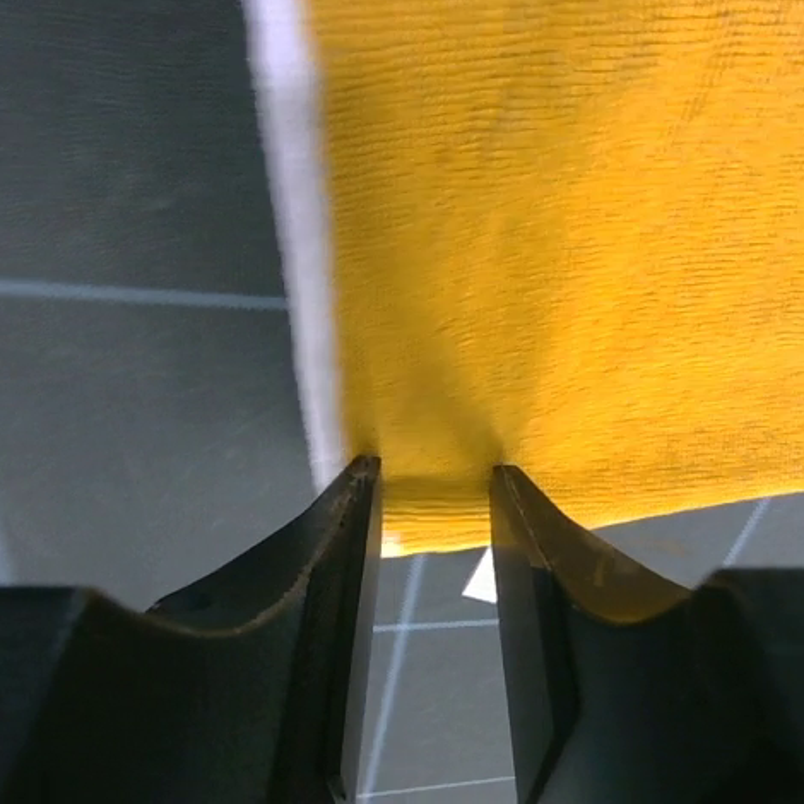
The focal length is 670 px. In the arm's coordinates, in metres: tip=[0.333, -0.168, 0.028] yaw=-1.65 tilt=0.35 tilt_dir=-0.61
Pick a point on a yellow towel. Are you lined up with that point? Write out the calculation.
Yellow towel: pixel (662, 231)
Spot straight below the gripper: (432, 472)
Error right in the image: about 0.043 m
Error up in the image: about 0.055 m
Image right, in the arm's axes = (cos(yaw), sin(yaw)) = (cos(-1.65), sin(-1.65)) = (-0.079, -0.997)
Image up, in the arm's axes = (-sin(yaw), cos(yaw)) = (0.997, -0.079)
Move = error right * image right + error up * image up = 0.043 * (-0.079, -0.997) + 0.055 * (0.997, -0.079) = (0.051, -0.047) m
New position = tip + move = (0.333, -0.168) + (0.051, -0.047) = (0.384, -0.215) m
Distance to move = sqrt(0.051^2 + (-0.047)^2) = 0.069 m
Lined up (within 0.02 m)? 0.069 >= 0.02, so no
